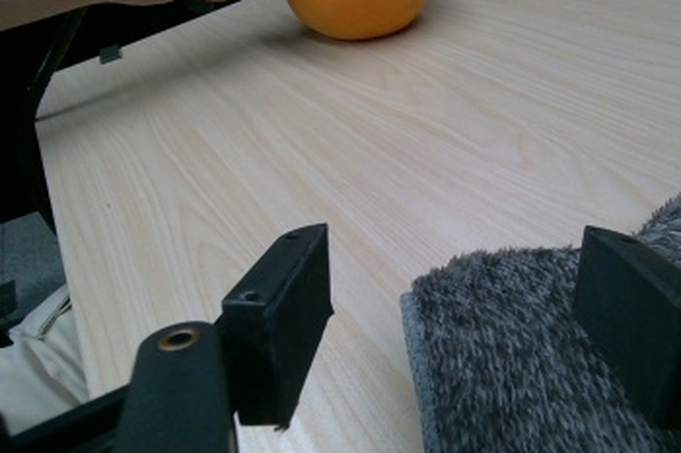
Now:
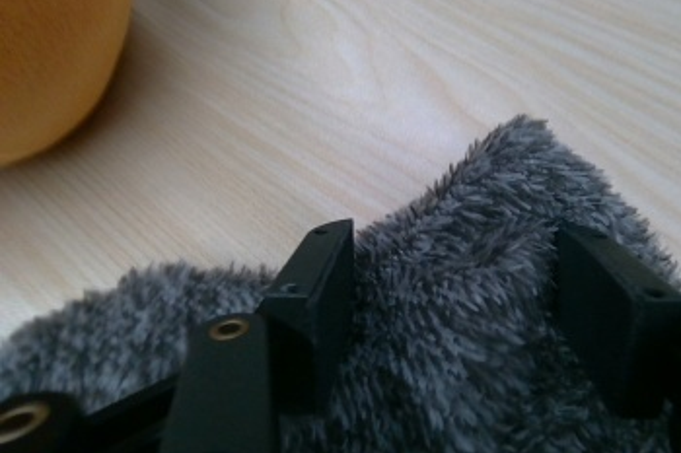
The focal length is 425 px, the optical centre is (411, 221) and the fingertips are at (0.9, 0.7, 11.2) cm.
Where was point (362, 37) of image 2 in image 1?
[573, 160]
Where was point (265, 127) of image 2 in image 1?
[512, 206]
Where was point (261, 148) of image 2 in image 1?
[511, 218]
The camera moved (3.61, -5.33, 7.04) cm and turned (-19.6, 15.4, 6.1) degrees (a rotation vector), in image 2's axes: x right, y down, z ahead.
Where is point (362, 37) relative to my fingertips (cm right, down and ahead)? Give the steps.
In image 1: (573, 160)
Lens distortion: small
With the camera's turn undone = (573, 160) rotated by (19.6, -15.4, -6.1) degrees = (447, -6)
Parallax in x = 447 - 362 = 85 px
Pixels from centre = 447 - 411 = 36 px
Depth = (focal length * move right - pixels from centre * move ahead) / parallax = (425 * 3.61 - 36 * 7.04) / 85 = (1534.25 - 253.44) / 85 = 1280.81 / 85 = 15.1 cm
Right of the camera = (x - centre x) * depth / focal length = (362 - 411) * 15.1 / 425 = -1.7 cm
Down from the camera = (y - centre y) * depth / focal length = (37 - 221) * 15.1 / 425 = -6.5 cm
From the fingertips = (right, down, depth) - fingertips = (-1.7, -6.5, 15.1) - (0.9, 0.7, 11.2) = (-2.6, -7.2, 3.9) cm
If I closed now, would that point be between the fingertips? no
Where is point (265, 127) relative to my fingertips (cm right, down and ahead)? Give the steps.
In image 1: (512, 206)
Lens distortion: small
With the camera's turn undone = (512, 206) rotated by (19.6, -15.4, -6.1) degrees = (388, 49)
Parallax in x = 388 - 265 = 123 px
Pixels from centre = 388 - 411 = -23 px
Depth = (focal length * move right - pixels from centre * move ahead) / parallax = (425 * 3.61 - (-23) * 7.04) / 123 = (1534.25 - (-161.92)) / 123 = 1696.17 / 123 = 13.8 cm
Right of the camera = (x - centre x) * depth / focal length = (265 - 411) * 13.8 / 425 = -4.7 cm
Down from the camera = (y - centre y) * depth / focal length = (127 - 221) * 13.8 / 425 = -3.1 cm
From the fingertips = (right, down, depth) - fingertips = (-4.7, -3.1, 13.8) - (0.9, 0.7, 11.2) = (-5.6, -3.8, 2.6) cm
If I closed now, would that point be between the fingertips? no
